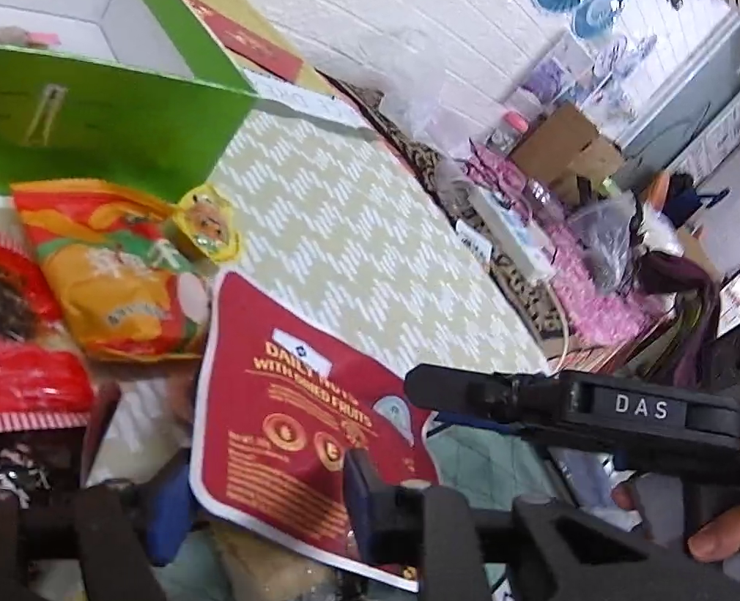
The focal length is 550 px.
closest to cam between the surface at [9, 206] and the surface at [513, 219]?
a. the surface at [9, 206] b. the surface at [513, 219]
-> a
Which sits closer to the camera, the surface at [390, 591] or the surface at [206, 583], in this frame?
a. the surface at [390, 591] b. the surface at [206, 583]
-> b
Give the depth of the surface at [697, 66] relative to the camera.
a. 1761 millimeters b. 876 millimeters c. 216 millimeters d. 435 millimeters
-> a
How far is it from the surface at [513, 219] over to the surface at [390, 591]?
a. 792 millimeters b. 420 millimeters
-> a
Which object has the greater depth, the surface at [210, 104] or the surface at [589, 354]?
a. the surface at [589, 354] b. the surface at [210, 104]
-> a
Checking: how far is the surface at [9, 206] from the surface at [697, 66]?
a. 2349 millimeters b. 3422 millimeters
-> a
